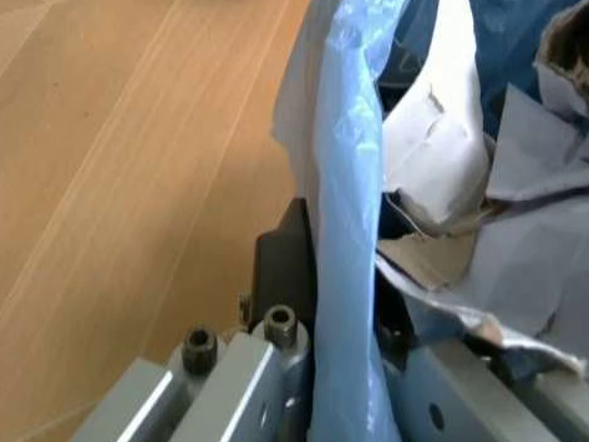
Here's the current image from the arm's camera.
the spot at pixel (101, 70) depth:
50 cm
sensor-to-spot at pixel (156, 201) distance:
46 cm
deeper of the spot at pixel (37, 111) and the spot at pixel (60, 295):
the spot at pixel (37, 111)
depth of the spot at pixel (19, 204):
42 cm
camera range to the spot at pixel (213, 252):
45 cm
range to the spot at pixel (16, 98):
47 cm
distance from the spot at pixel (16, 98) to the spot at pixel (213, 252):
28 cm
